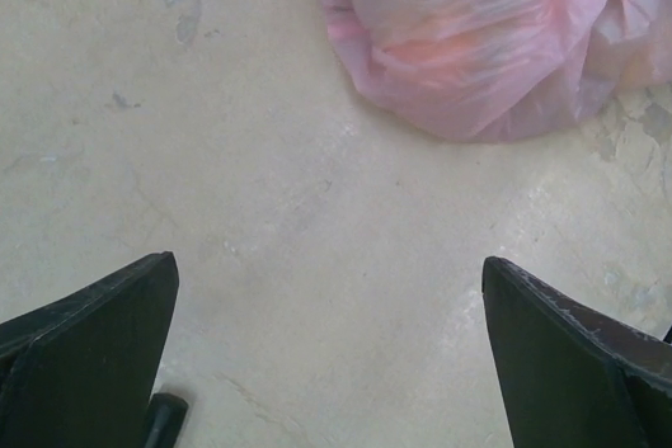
Locate the bag and estimate the distance from the camera (cm). (Use "NOT_FOUND" if it's out of view.)
(496,10), 27.6 centimetres
